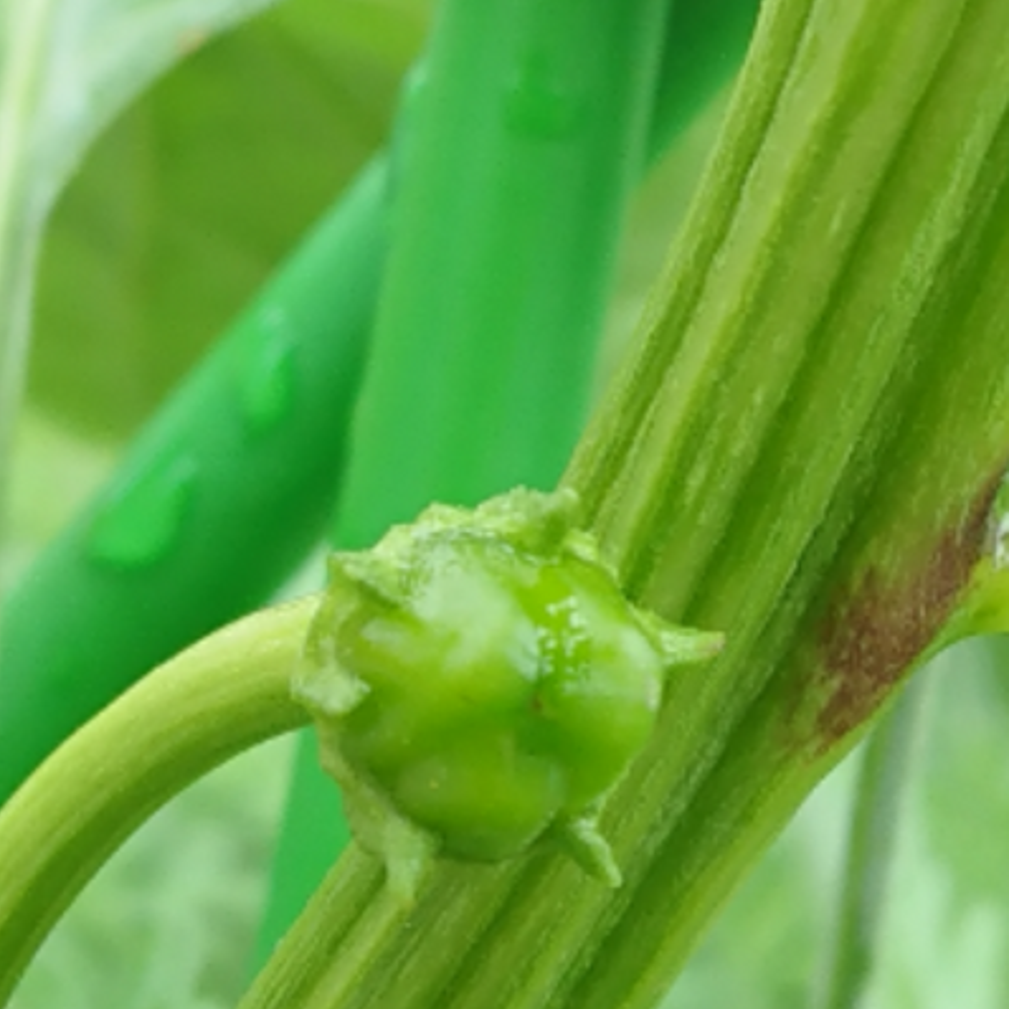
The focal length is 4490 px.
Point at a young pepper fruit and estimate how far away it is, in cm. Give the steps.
Position in the image: (482, 685)
Endpoints: (373, 853), (584, 531)
Size in the image = √((584 − 373)² + (853 − 531)²) = 385 px
Real size ≈ 1.1 cm
Depth = focal length × real size / size in the image = 4490 × 1.1 / 385 = 12.8 cm
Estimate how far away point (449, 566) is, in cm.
12.8
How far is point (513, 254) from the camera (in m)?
0.19
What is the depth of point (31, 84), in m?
0.23
